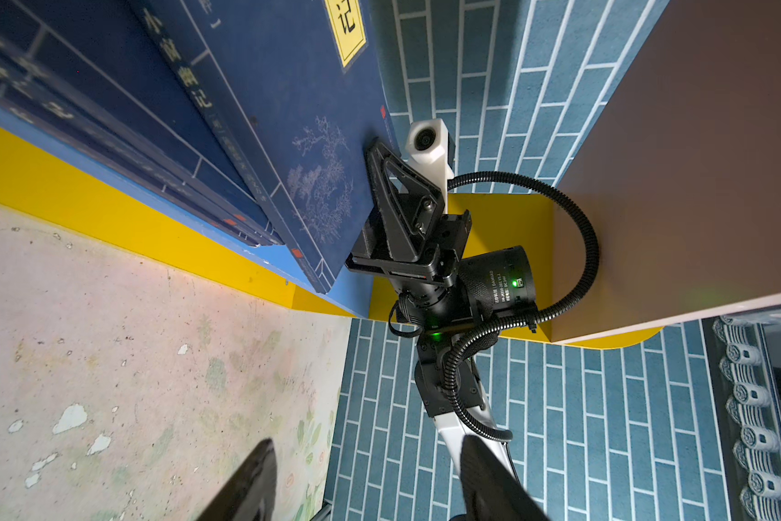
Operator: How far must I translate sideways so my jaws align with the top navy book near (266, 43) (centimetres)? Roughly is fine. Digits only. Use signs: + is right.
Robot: -4
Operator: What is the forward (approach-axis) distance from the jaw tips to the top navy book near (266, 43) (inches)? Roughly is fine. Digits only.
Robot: 3
